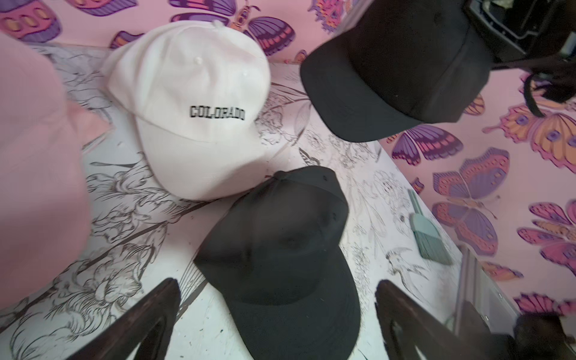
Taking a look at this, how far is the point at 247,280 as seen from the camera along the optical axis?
0.627 ft

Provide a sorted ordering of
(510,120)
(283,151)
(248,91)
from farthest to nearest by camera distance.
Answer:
(510,120) → (283,151) → (248,91)

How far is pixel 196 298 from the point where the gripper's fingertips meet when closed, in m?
0.173

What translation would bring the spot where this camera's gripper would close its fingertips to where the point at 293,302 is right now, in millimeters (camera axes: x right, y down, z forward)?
(17, 86, 137)

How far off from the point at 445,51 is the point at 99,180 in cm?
40.6

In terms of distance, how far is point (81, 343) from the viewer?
16.7 cm

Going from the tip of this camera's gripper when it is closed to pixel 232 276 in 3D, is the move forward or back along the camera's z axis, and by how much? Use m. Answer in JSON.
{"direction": "forward", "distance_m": 0.097}

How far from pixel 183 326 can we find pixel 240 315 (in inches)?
2.26

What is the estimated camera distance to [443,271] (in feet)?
1.630

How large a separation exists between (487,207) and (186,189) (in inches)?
30.03

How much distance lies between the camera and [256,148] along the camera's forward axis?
0.339 meters

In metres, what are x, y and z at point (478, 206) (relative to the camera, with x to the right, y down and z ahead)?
(0.569, 0.081, 0.571)

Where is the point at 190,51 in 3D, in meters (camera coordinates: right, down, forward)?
(-0.104, -0.138, 0.239)

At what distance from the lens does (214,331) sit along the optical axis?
0.712ft

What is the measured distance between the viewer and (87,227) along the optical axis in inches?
7.34

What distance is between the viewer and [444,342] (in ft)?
0.208

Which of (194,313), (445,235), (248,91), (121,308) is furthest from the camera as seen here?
(445,235)

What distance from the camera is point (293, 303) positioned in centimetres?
23.4

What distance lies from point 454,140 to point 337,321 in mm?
596

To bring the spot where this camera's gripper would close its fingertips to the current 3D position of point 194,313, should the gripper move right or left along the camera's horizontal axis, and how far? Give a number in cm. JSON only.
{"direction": "left", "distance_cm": 8.9}

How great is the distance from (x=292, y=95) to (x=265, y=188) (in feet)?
1.201

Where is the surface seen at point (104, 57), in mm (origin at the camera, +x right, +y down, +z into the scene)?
(-260, -166, 302)

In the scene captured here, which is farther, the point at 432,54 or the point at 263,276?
the point at 432,54

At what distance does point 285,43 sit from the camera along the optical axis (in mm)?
570

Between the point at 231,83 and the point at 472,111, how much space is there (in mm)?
634

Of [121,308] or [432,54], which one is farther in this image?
[432,54]

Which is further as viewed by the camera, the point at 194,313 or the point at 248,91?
the point at 248,91
